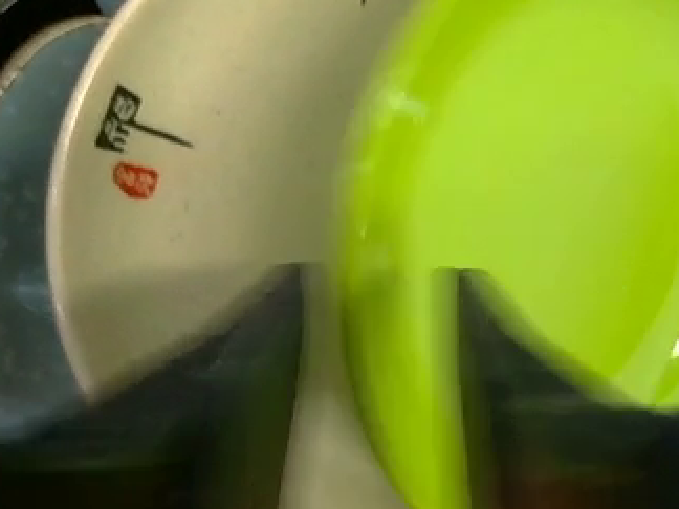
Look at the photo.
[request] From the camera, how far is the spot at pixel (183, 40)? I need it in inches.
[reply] 6.7 in
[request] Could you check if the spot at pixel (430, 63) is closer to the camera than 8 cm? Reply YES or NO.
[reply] NO
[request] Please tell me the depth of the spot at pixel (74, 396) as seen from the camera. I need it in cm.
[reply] 20.1 cm
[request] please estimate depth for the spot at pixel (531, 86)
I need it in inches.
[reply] 6.7 in
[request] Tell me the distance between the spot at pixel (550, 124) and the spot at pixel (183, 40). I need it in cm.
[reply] 8.0 cm
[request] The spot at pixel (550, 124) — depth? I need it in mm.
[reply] 176 mm
